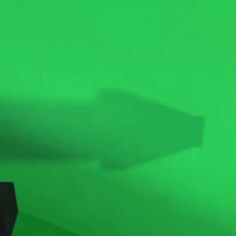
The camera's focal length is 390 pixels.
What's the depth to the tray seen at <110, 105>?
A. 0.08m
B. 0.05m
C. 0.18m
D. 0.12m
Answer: C.
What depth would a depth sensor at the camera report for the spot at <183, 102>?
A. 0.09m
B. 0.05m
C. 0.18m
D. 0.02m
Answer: C.
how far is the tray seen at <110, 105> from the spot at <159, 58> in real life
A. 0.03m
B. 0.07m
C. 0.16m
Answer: A.
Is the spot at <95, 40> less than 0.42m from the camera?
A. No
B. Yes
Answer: B.
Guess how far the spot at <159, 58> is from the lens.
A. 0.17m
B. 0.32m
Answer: A.
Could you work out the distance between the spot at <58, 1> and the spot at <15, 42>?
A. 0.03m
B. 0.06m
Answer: A.
